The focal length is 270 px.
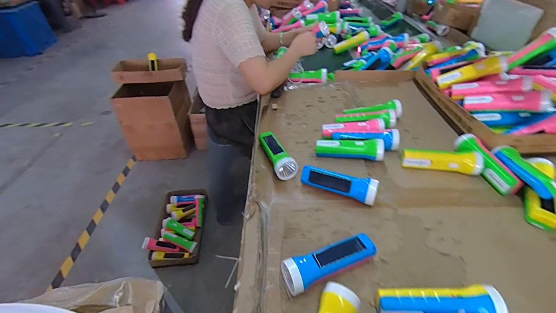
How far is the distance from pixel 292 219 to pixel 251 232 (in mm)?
93

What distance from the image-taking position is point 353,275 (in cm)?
45.2

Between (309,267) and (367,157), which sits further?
(367,157)

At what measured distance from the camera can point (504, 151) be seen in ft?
2.012

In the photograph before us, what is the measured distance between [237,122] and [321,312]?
80.4 centimetres

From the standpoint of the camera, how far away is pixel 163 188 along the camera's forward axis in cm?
150.5

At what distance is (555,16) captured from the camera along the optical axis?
81.4 centimetres

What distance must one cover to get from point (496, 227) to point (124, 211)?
1.531 m

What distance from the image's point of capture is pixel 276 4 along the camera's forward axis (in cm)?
136.9

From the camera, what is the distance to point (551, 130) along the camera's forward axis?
588mm

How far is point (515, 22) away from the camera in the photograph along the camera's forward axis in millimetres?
1104

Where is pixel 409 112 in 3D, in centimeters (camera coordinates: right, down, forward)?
(40.6, -13.6, 82.7)

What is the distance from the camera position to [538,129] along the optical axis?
0.598 m

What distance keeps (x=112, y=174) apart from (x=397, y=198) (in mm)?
1631

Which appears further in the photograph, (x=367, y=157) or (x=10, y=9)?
(x=10, y=9)

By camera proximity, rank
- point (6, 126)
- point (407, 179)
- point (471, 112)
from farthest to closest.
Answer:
point (6, 126) > point (471, 112) > point (407, 179)

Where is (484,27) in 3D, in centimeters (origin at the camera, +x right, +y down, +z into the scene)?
(86.7, -53.9, 112.5)

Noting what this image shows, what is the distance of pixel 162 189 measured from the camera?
1501 millimetres

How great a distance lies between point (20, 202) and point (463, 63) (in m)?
1.928

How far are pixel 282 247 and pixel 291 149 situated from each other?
0.276 meters

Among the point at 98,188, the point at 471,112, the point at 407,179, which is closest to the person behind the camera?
the point at 407,179

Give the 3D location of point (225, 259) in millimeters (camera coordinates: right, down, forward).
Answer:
(-245, 477, 1240)

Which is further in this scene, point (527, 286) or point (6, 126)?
point (6, 126)
